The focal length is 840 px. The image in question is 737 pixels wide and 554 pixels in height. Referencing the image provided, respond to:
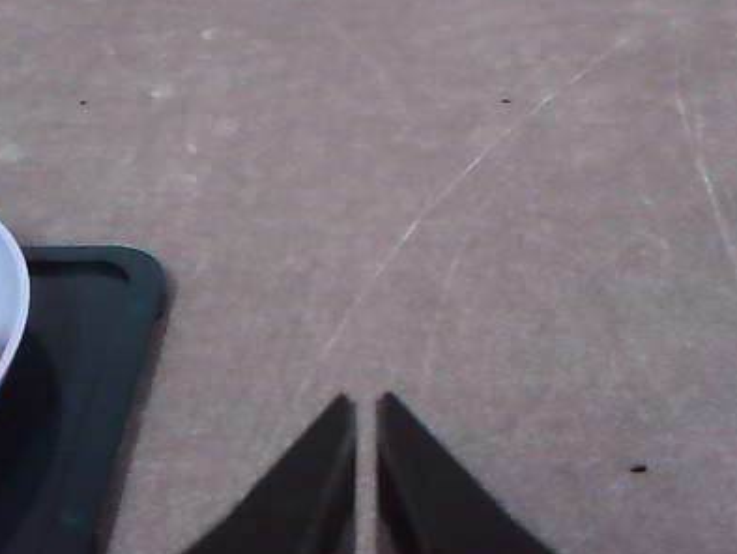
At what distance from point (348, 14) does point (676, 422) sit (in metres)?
0.366

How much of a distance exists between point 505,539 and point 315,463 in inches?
1.03

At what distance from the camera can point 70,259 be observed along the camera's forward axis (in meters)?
0.327

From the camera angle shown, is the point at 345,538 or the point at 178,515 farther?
the point at 178,515

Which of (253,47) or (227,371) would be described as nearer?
(227,371)

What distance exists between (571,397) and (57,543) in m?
0.164

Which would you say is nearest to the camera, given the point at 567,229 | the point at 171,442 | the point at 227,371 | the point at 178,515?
the point at 178,515

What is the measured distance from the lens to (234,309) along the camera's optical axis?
31.8cm

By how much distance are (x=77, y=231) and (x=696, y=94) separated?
1.094ft

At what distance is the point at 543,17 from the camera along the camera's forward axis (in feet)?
1.803

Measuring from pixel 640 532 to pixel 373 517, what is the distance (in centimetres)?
16.0

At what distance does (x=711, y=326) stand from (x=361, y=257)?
13.5cm

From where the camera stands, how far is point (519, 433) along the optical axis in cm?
27.5

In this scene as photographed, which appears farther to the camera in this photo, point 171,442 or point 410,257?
point 410,257

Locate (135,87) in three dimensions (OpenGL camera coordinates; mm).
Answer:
(-128, 105, -460)

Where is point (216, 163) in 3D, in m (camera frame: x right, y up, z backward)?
(-0.073, 0.054, -0.399)

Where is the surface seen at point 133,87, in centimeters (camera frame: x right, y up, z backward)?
(-12.9, 10.5, -45.9)

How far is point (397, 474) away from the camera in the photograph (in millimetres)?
98

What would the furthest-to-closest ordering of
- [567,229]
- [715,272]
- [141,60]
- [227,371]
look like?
[141,60] > [567,229] > [715,272] > [227,371]

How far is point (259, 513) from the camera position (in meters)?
0.089

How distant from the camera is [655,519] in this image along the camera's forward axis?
251 millimetres

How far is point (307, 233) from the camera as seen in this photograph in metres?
0.356

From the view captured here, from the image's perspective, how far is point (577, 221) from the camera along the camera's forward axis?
1.203 ft
